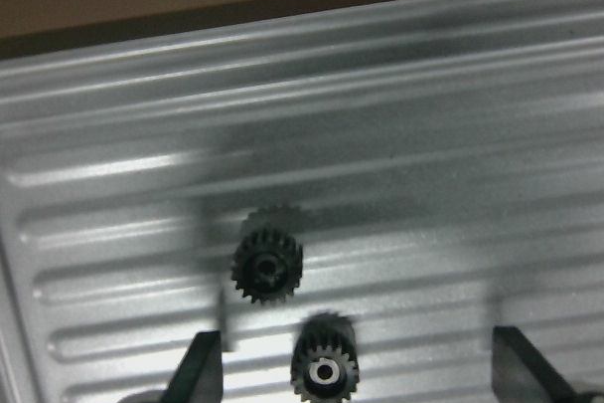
1. Which side of the ribbed metal tray near (447, 137) is the bearing gear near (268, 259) on in the image, left or right?
Left
2. From the bearing gear, which vertical direction in the image leads to the ribbed metal tray near (447, 137)? Say up or down.
Up
